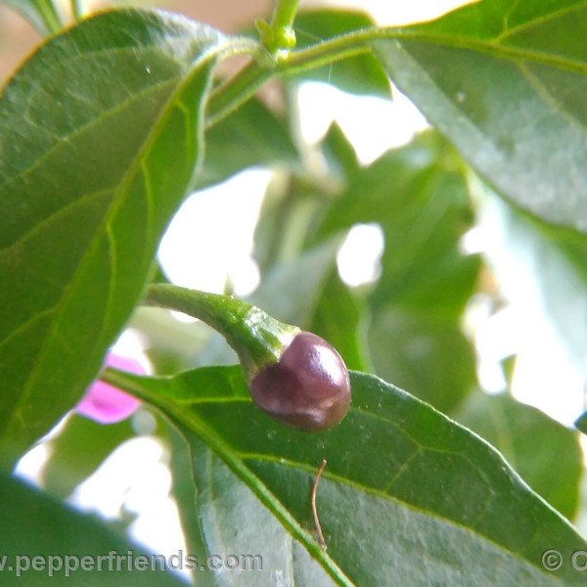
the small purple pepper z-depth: 8.9 centimeters
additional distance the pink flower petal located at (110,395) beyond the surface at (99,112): 2.8 centimeters
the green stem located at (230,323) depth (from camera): 9.1 centimeters
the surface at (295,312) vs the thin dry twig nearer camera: The thin dry twig
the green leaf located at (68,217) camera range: 8.9 centimeters
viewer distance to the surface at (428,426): 9.6 centimeters
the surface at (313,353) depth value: 8.9 centimeters
